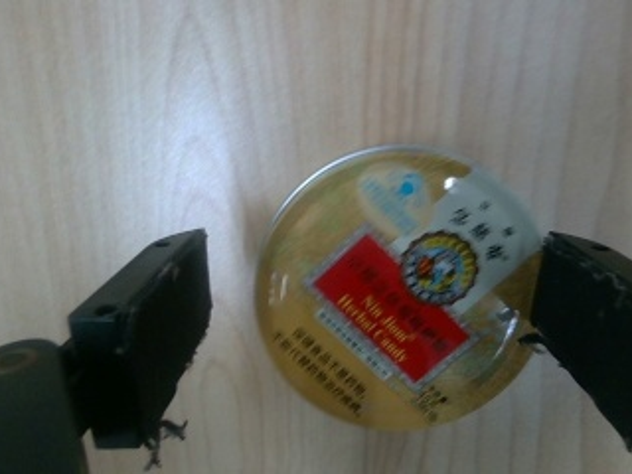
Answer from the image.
Please compute the straight-line distance between the round gold tin near (399, 287) and the point at (399, 269). (in millimeters) Answer: approx 4mm
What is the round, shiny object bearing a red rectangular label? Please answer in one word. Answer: Tin
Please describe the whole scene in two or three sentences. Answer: A round gold tin of Nin Jiom Herbal Candy, with a red label and Chinese characters on it, lies on a light wood-grain surface. Two black gripper fingers are visible, one on either side of the tin.
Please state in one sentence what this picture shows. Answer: The picture shows a round gold candy tin on a light wood-grain surface between two black gripper fingers.
